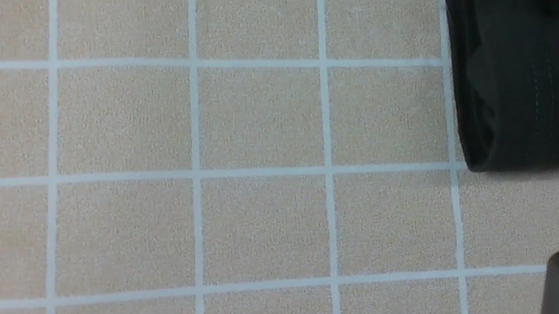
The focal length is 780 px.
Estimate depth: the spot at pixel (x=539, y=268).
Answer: 29.1 cm.
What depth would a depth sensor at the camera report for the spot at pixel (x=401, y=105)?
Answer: 28.8 cm.
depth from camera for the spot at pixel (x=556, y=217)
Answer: 29.3 cm.
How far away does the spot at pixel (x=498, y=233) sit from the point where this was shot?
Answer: 28.9 cm.
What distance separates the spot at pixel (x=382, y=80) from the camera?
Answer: 28.7 cm.
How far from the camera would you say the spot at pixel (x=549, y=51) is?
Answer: 26.7 cm.
